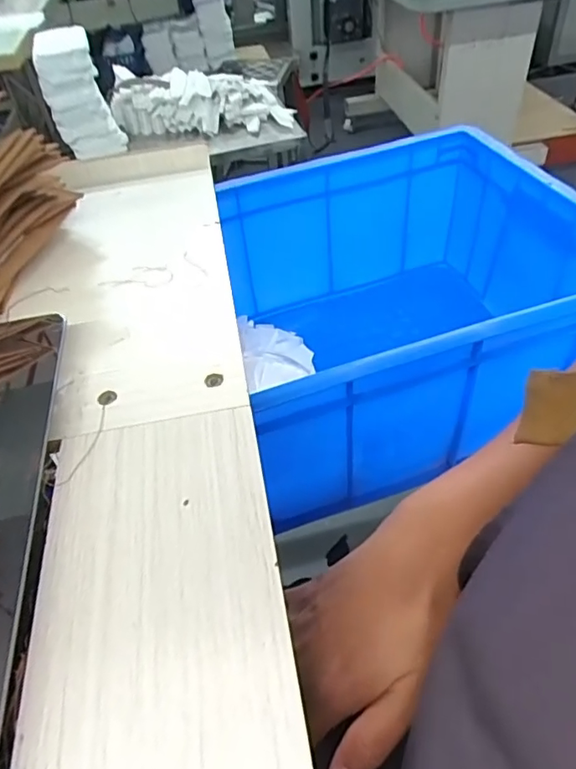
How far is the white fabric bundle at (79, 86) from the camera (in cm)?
143.5
